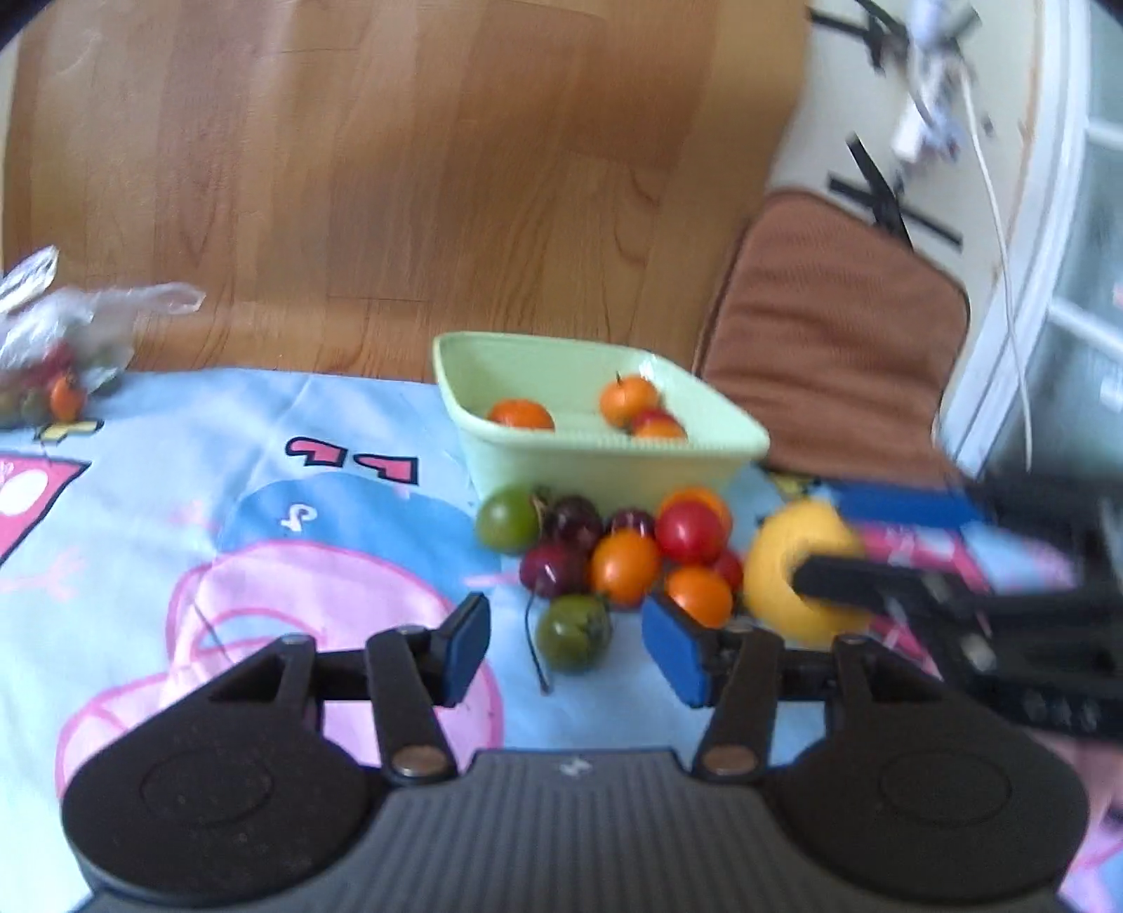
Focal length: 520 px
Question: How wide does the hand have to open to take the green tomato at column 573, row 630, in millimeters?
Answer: That'd be about 27 mm.

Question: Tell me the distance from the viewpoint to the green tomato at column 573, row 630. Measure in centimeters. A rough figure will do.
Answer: Its depth is about 17 cm.

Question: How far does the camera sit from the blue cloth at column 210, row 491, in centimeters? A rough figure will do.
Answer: 22 cm or so.

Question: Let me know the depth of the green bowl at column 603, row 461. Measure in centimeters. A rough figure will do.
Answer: Roughly 23 cm.

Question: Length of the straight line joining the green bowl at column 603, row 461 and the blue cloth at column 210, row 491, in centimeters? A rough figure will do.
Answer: My estimate is 20 cm.

